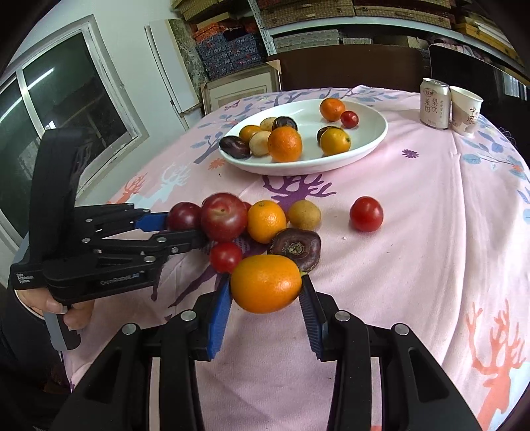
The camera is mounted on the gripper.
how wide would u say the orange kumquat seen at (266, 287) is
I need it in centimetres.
About 3.9 centimetres
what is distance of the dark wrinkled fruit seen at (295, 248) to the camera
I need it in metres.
About 0.153 metres
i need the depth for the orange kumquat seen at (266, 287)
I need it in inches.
About 4.0 inches
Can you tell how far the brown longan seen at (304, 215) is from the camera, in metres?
About 0.171 metres
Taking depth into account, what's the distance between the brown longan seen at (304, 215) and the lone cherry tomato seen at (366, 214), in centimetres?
About 5.3 centimetres
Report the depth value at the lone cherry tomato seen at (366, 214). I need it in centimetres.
About 15.2 centimetres
